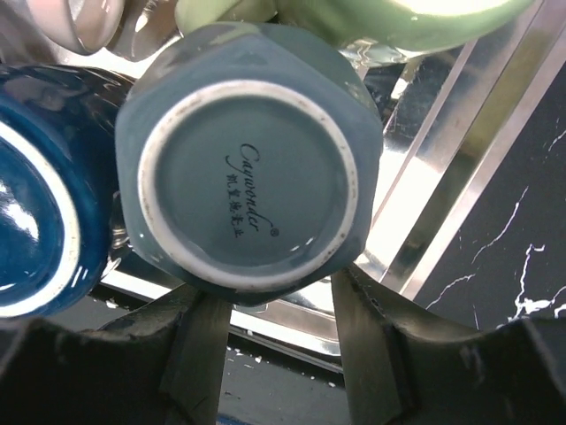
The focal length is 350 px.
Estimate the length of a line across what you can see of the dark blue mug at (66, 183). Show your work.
Real span ≈ 8.9 cm
Opposite edges: (66, 66), (66, 307)
Span in pixels = 307 - 66 = 241 px
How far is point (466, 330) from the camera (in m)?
0.075
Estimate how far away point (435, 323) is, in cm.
7.5
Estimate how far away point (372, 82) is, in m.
0.174
